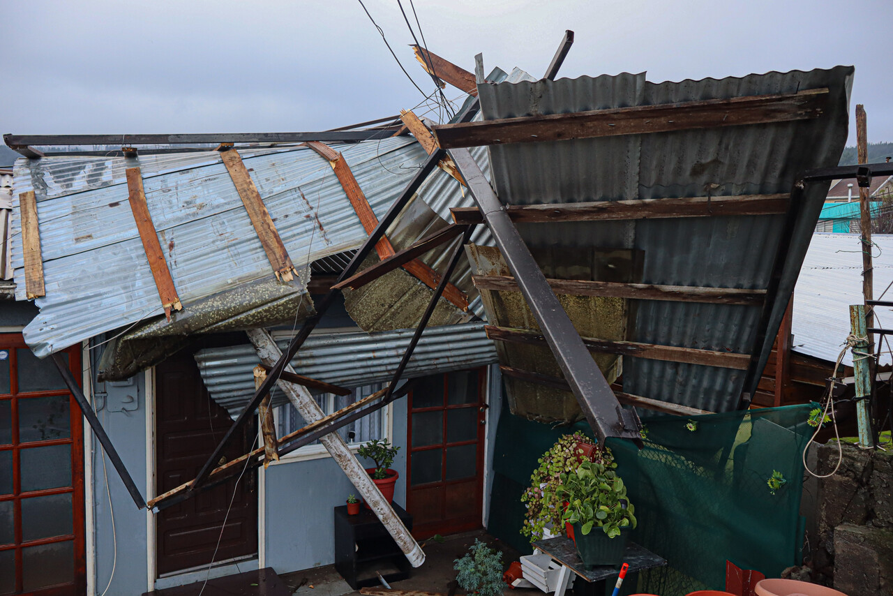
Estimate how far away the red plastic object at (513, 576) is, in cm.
603.1
